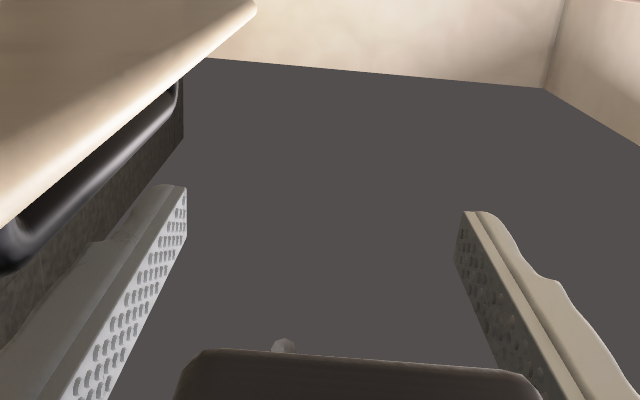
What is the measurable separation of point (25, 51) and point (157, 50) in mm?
23

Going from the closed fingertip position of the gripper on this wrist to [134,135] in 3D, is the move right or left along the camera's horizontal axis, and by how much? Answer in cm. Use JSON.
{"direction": "left", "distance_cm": 5.4}

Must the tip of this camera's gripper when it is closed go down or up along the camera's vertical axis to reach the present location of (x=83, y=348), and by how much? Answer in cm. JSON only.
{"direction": "down", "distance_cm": 1.8}

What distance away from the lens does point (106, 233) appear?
3.07 m

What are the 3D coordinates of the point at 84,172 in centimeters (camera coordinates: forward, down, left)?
(13.0, -0.6, 5.4)

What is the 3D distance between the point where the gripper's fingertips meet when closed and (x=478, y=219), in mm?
45

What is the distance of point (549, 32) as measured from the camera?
3675 mm

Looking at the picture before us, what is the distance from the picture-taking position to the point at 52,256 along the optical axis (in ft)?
7.94

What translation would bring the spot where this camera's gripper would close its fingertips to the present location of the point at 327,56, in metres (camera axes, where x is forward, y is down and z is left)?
(3.577, -0.959, -0.049)

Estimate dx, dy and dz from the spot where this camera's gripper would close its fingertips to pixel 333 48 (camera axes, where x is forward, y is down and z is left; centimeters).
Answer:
(355.6, -100.6, -8.8)

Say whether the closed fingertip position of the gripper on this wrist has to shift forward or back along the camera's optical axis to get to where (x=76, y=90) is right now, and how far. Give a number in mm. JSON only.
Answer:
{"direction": "back", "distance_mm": 94}

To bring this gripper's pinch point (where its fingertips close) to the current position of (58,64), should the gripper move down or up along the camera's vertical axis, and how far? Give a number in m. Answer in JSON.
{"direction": "up", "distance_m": 0.028}

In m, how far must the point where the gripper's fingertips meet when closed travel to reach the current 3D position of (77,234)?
2.76

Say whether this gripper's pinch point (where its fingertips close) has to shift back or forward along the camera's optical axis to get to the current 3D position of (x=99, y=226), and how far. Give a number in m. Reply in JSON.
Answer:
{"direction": "forward", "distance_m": 2.785}

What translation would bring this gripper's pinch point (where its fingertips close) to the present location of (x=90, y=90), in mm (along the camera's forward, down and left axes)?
(-93, -22, 32)

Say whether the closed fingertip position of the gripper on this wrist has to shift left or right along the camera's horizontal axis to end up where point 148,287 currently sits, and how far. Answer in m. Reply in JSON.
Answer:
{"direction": "left", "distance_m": 0.040}

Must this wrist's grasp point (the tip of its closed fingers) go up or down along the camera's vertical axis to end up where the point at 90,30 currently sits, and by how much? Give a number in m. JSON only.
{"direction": "up", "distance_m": 0.044}

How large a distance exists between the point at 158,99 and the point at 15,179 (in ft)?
0.47

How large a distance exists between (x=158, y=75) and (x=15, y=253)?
0.04 metres

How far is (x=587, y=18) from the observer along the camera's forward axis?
10.736 feet
